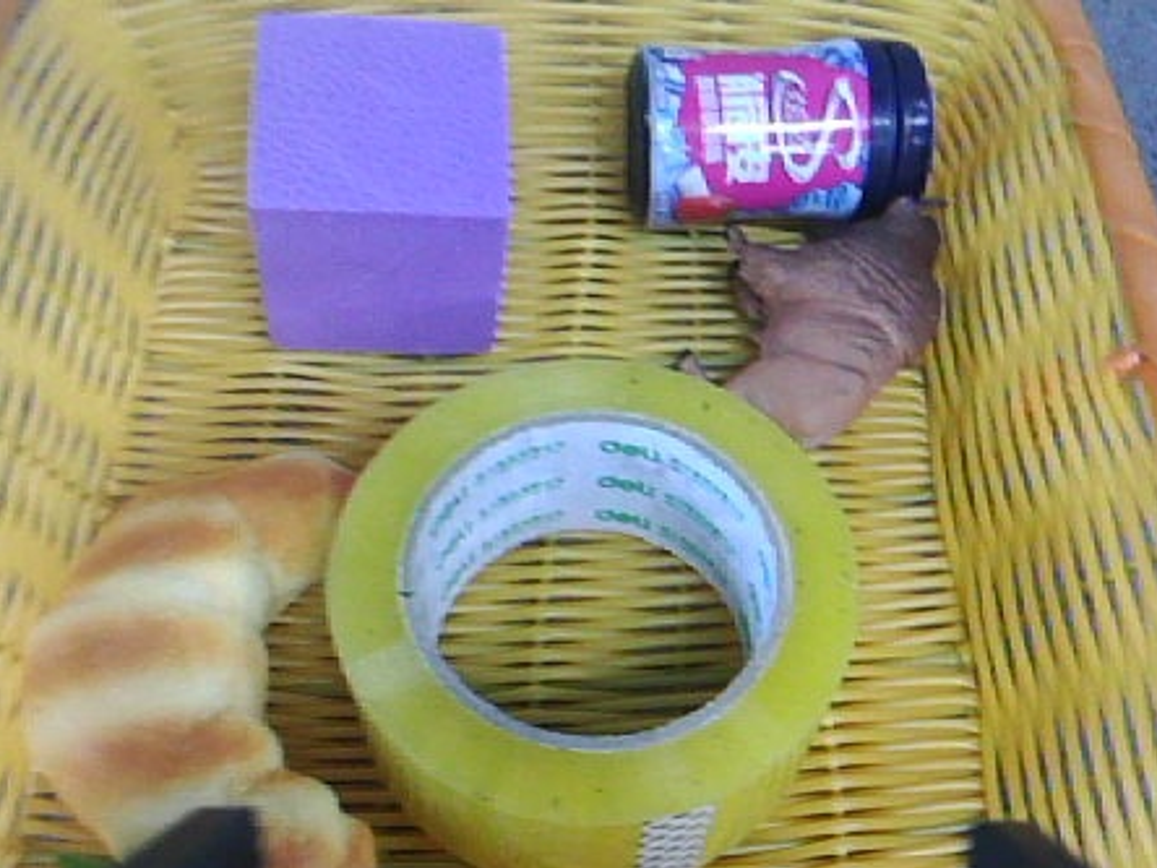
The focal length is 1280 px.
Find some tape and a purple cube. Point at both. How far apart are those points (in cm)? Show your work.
Tape: at (527, 454), depth ≈ 29.3 cm
Purple cube: at (381, 142), depth ≈ 30.5 cm
Offset across the image ≈ 8.3 cm
Depth offset = 30.5 - 29.3 = 1.2 cm
Distance = √(offset across the image² + depth offset²) = √(8.3² + 1.2²) = 8.4 cm
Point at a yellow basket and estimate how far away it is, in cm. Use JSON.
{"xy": [1077, 663], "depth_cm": 29.0}
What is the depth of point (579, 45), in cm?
36.9
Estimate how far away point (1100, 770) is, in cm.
27.6
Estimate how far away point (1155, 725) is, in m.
0.269
